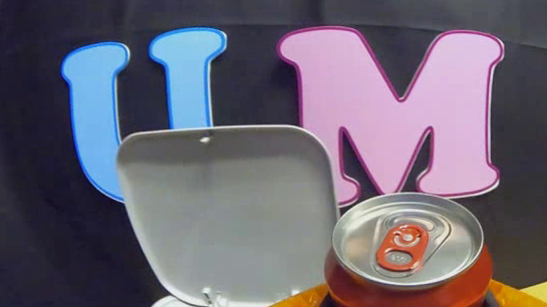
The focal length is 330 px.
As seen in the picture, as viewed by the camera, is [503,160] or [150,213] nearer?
[150,213]

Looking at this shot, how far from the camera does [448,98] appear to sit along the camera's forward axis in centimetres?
43.5

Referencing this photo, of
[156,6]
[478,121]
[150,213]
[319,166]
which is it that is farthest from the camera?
[156,6]

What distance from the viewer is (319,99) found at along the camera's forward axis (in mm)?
474

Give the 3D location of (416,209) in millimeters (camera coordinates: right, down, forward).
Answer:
(51, 24, 108)

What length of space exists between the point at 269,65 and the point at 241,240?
0.31 metres

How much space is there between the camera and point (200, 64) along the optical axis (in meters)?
0.49

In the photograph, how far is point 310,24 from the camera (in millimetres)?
457

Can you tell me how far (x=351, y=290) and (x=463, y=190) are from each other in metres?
0.46

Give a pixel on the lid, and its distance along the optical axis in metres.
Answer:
(228, 213), 0.273 metres

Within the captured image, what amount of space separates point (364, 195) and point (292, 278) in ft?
0.85

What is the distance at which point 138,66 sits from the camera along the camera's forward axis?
51.5 cm

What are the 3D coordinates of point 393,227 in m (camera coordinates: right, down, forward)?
(0.041, 0.030, 0.105)

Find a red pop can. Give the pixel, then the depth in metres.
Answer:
(407, 297), 0.088 metres

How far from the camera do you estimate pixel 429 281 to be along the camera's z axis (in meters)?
0.08

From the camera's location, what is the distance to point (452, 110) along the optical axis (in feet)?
1.44

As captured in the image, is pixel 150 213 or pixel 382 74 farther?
pixel 382 74

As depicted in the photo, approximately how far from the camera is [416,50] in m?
0.43

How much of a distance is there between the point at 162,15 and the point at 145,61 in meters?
0.09
